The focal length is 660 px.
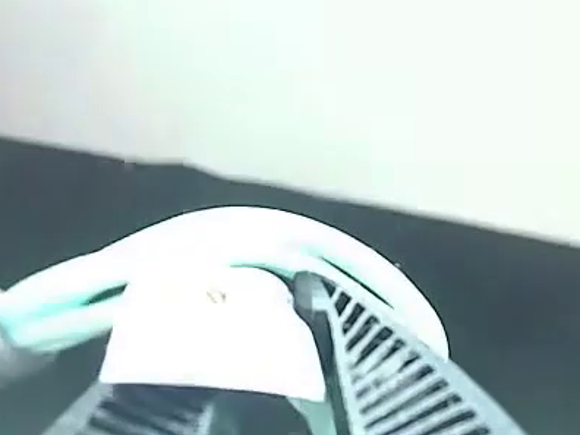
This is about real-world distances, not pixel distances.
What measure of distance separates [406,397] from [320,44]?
39.7 cm

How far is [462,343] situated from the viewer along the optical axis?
0.402m

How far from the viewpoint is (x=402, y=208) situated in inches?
20.51

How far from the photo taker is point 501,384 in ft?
1.224

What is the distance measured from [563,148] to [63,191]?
0.407m

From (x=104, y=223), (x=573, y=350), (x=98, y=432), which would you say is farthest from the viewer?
(x=104, y=223)

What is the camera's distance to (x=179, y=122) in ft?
1.782

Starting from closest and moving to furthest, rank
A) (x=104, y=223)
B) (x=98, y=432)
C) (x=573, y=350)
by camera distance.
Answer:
1. (x=98, y=432)
2. (x=573, y=350)
3. (x=104, y=223)

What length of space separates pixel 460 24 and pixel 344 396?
0.378 meters

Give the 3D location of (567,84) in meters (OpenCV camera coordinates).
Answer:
(0.182, -0.087, 0.427)

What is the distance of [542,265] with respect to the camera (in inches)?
18.09

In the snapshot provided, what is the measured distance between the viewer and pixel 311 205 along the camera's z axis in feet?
1.770

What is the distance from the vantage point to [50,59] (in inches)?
21.55

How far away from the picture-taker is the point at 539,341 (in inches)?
15.69

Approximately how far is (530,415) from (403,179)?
0.206 metres

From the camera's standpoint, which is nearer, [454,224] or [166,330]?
[166,330]

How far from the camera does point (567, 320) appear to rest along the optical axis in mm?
413

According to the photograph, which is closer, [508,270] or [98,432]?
[98,432]

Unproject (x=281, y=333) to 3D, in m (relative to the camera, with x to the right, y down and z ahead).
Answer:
(-0.001, 0.019, 0.113)

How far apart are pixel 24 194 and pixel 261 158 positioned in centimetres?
21.2

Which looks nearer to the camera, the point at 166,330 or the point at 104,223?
the point at 166,330

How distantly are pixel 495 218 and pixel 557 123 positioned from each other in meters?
0.088

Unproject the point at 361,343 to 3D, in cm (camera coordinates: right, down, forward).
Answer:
(1.1, 2.0, 10.6)
